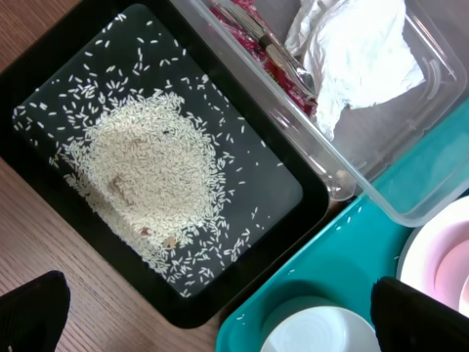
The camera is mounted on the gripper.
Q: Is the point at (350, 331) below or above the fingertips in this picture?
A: In the picture, the point at (350, 331) is below the fingertips.
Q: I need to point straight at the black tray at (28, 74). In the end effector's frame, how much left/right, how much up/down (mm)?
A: The gripper should go 169 mm left and 32 mm up.
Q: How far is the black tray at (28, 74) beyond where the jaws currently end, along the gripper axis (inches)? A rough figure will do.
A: 8 in ahead.
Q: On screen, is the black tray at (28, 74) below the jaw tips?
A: No.
